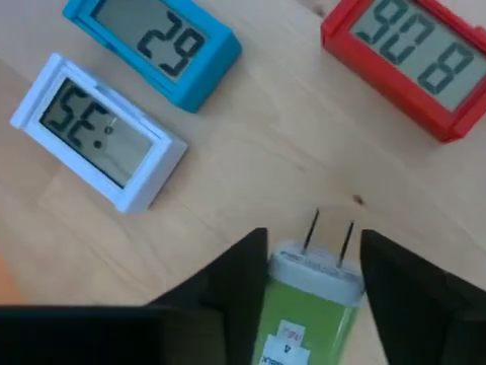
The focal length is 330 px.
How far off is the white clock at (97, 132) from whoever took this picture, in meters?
about 0.130 meters

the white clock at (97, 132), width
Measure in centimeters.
about 3.5 centimeters

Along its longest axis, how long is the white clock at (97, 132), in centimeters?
about 6.5 centimeters

